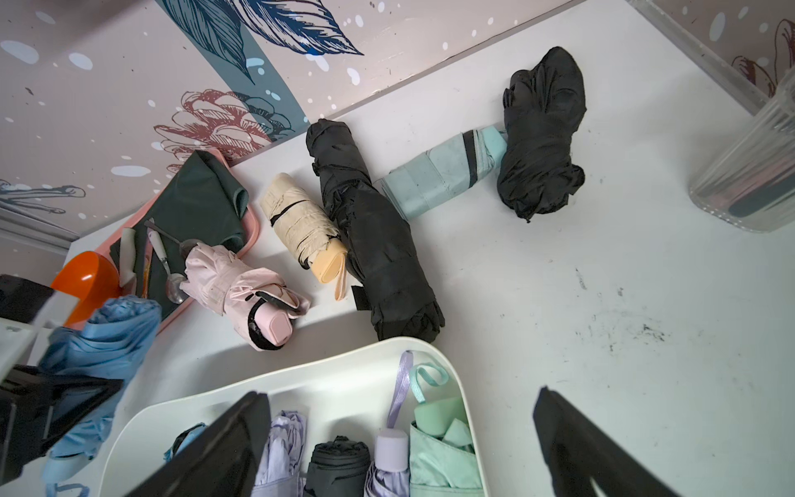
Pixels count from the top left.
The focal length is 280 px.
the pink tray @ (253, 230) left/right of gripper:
Left.
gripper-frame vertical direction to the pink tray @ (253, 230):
Down.
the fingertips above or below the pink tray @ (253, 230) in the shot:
Below.
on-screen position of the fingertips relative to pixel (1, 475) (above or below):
Above.
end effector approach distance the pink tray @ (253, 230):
333mm.
